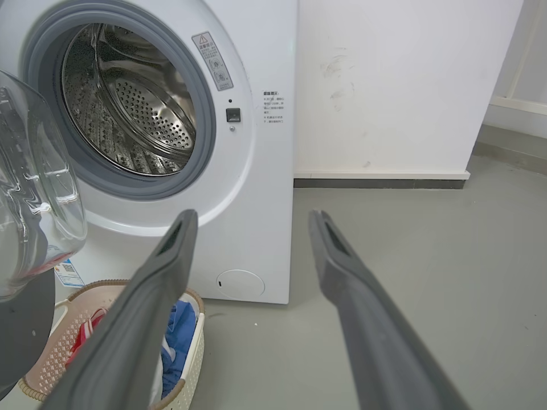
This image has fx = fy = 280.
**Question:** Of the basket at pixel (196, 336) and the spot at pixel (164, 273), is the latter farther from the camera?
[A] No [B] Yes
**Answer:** A

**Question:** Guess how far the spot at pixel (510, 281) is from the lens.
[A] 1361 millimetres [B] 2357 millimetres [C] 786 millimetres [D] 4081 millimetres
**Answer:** C

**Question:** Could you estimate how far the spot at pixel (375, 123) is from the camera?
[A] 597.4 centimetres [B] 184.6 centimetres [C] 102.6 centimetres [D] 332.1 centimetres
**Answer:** C

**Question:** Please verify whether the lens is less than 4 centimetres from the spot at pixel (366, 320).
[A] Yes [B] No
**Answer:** B

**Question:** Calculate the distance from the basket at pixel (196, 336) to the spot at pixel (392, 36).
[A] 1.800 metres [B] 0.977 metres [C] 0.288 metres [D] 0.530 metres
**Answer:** B

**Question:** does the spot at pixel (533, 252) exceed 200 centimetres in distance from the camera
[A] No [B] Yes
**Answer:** A

